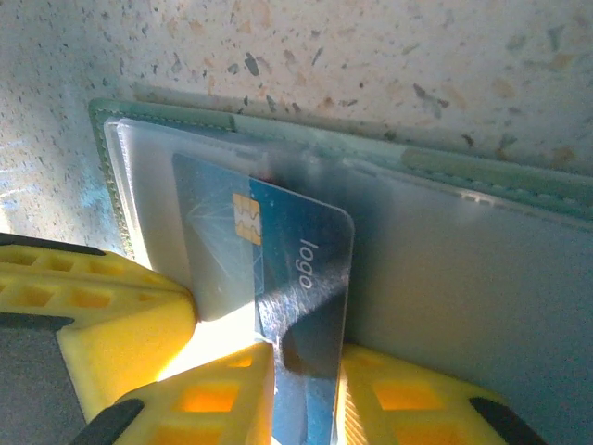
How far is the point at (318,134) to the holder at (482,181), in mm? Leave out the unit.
33
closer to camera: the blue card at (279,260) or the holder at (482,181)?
holder
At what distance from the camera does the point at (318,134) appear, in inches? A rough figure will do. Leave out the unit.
3
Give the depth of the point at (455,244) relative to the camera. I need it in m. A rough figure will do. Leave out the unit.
0.06
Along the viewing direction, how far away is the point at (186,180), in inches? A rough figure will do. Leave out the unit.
4
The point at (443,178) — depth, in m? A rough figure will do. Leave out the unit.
0.06
